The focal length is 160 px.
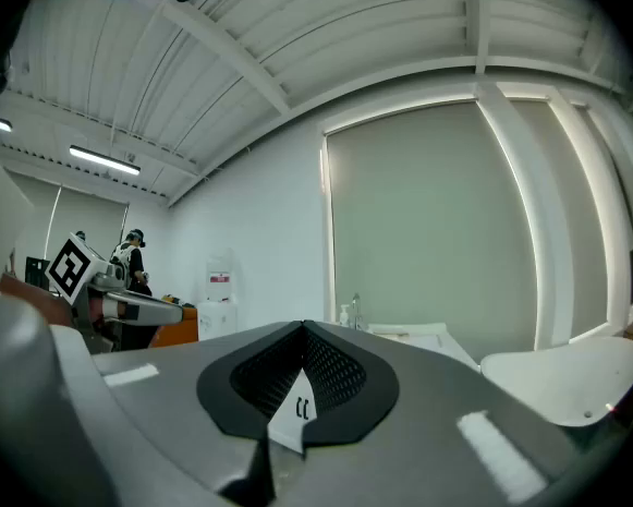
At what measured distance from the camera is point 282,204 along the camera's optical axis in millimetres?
1417

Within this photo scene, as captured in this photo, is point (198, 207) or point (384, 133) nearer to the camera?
point (384, 133)

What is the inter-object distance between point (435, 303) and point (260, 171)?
6.515ft

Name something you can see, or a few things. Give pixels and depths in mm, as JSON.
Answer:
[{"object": "dispenser", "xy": [219, 297], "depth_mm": 1477}, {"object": "tap", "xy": [354, 310], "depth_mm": 982}]

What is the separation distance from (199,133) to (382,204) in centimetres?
238.0

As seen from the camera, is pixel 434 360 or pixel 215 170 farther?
pixel 215 170

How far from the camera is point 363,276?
1192 mm

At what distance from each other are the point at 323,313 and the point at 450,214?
3.701 ft

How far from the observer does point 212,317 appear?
1.326 meters

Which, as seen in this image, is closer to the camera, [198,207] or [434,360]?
[434,360]

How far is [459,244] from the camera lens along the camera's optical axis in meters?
0.920

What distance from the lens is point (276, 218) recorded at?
143.1 centimetres

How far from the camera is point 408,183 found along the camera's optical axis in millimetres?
1102

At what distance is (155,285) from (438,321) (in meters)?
4.812

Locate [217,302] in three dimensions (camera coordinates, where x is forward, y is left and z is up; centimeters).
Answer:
(145.3, 97.8, -50.2)

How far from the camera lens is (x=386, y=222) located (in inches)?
45.50

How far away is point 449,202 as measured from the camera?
37.89 inches

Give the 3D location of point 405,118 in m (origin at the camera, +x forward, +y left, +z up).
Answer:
(1.118, -0.827, 1.194)
